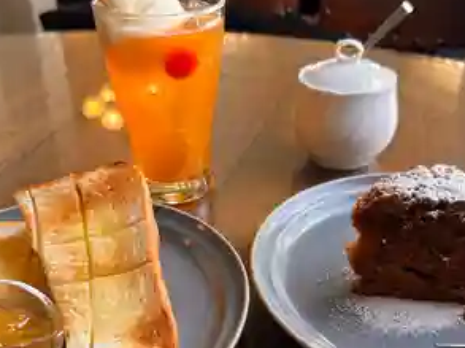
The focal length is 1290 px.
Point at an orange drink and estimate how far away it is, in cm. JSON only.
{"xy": [164, 80], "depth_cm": 82.9}
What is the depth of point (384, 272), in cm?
73.8
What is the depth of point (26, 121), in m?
0.960
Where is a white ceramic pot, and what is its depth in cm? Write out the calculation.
Position in the image: (346, 108)
Opposite edges: (337, 169), (354, 40)
Span in pixels = sqrt((354 - 337)^2 + (169 - 40)^2) = 130 px
Physical span: about 8.7 cm
Depth = focal length * physical span / span in pixels = 1290 * 8.7 / 130 = 86.3 cm
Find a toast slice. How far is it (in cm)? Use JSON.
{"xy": [105, 272], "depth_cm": 70.6}
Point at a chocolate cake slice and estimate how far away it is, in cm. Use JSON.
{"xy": [438, 239], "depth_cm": 73.9}
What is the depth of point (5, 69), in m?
1.058
